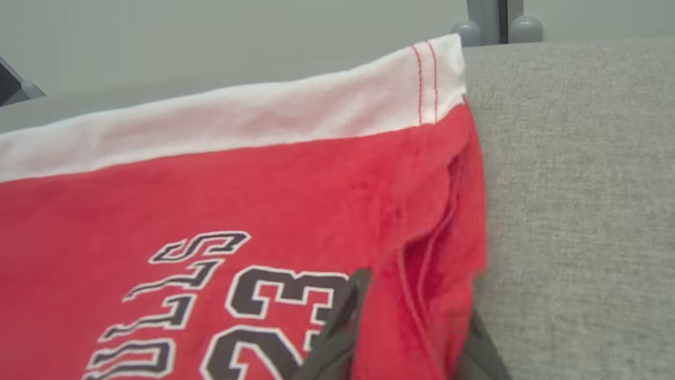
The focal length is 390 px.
Q1. camera distance: pixel (356, 141) less than pixel (418, 199)? Yes or no?
A1. no

Q2. From this vantage point, how far off is the hem @ (444, 242)?
A2. about 9.2 cm

Q3. Determine whether pixel (541, 2) is positioned at a distance of less than 80 cm from the camera. Yes or no?
A3. yes

Q4. Pixel (217, 362) — depth?
A4. about 8.3 cm

